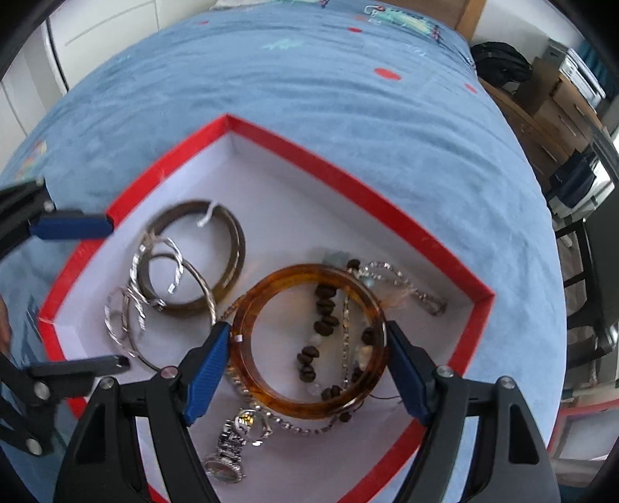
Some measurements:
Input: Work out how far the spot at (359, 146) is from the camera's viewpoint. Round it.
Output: In this image, the depth of the spot at (359, 146) is roughly 18 centimetres.
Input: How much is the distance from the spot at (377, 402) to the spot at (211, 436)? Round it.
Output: Measured point to point, the spot at (377, 402) and the spot at (211, 436) are 9 centimetres apart.
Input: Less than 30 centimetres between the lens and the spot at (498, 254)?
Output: Yes.
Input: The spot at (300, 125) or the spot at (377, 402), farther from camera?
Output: Comparing the spot at (377, 402) and the spot at (300, 125), the more distant object is the spot at (300, 125).
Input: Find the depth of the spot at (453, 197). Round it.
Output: Judging by eye, the spot at (453, 197) is 16 centimetres from the camera.
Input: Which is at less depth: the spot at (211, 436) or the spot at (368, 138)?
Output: Measured from the camera, the closer of the spot at (211, 436) and the spot at (368, 138) is the spot at (211, 436).
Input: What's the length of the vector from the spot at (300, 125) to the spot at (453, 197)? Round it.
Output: The direct distance between the spot at (300, 125) and the spot at (453, 197) works out to 14 centimetres.
